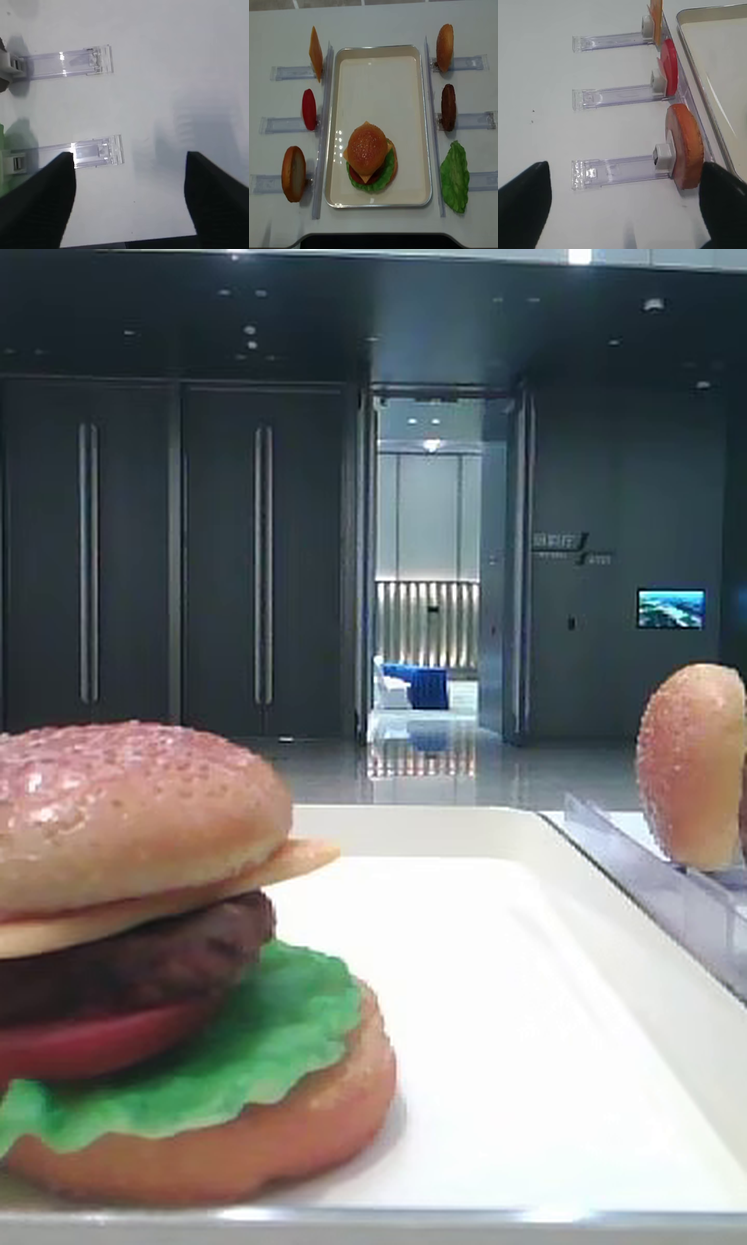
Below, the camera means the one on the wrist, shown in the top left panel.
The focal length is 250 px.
Depth reading at the spot at (151, 29)? Tell me briefly. The camera is separated from the spot at (151, 29) by 13.8 in.
Depth reading at the spot at (168, 154)? Tell me briefly. The camera is separated from the spot at (168, 154) by 13.2 in.
Depth reading at the spot at (36, 197)? Tell me briefly. The camera is separated from the spot at (36, 197) by 3.1 in.
